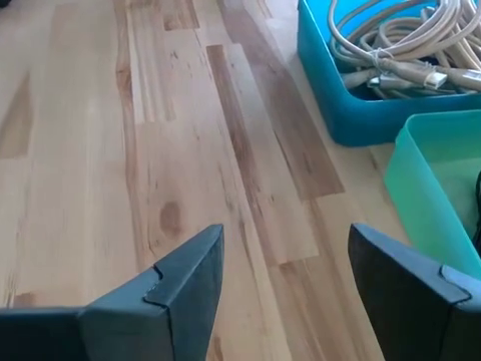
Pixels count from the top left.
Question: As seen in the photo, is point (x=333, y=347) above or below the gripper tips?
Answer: below

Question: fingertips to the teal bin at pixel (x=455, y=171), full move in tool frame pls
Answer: right 17.8 centimeters; down 4.4 centimeters; forward 20.0 centimeters

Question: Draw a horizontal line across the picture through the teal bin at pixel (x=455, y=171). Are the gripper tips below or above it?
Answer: below

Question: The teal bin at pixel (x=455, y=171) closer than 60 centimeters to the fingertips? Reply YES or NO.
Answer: YES

